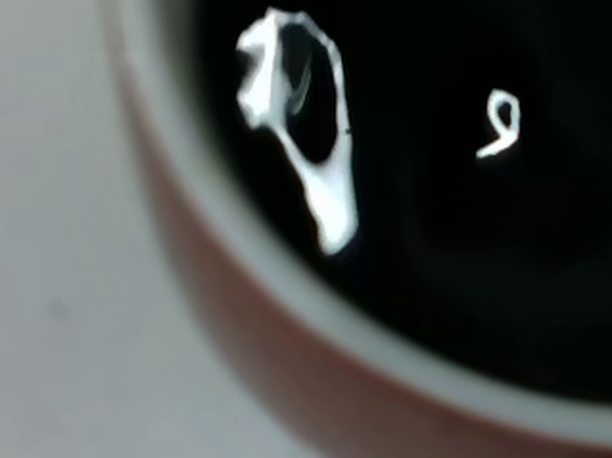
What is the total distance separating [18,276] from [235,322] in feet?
0.108

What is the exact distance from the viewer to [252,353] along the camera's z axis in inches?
6.90

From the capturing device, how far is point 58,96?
0.185m

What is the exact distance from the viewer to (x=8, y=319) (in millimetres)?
179

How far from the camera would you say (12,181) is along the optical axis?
0.598 feet

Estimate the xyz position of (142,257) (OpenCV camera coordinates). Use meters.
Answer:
(-0.025, 0.004, 0.181)

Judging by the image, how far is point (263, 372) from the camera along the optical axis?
0.574 ft

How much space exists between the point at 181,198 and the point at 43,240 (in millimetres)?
22

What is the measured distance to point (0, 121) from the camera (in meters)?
0.184

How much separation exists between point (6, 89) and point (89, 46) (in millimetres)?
14

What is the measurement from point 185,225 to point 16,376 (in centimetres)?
3.3

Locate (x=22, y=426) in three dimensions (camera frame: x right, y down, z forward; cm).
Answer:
(-4.1, 2.9, 17.6)

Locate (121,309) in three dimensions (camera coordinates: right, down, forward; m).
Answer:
(-0.027, 0.012, 0.179)

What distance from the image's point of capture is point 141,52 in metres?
0.184

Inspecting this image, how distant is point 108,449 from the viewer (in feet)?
0.574

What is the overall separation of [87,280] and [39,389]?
0.057ft

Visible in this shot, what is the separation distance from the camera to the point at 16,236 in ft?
0.593

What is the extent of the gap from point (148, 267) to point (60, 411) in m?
0.025
